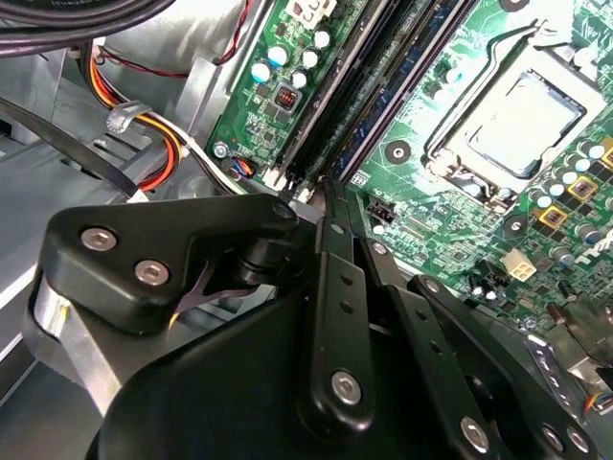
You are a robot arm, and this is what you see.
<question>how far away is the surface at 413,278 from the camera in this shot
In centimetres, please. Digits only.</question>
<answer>12.5</answer>
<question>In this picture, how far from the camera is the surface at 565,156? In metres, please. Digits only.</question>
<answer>0.173</answer>
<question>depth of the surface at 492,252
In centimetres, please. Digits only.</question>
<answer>20.6</answer>
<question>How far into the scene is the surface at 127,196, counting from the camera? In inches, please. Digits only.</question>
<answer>5.0</answer>
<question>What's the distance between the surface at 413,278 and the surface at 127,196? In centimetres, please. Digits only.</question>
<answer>10.0</answer>
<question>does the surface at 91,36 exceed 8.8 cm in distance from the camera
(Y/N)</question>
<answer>Y.</answer>
